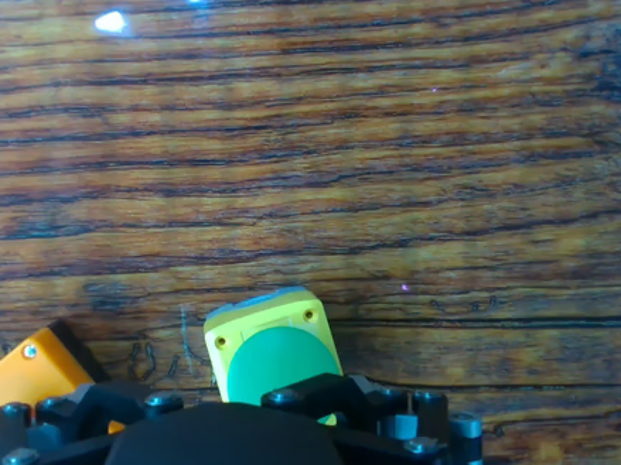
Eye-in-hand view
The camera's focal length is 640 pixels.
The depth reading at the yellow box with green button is 338mm.
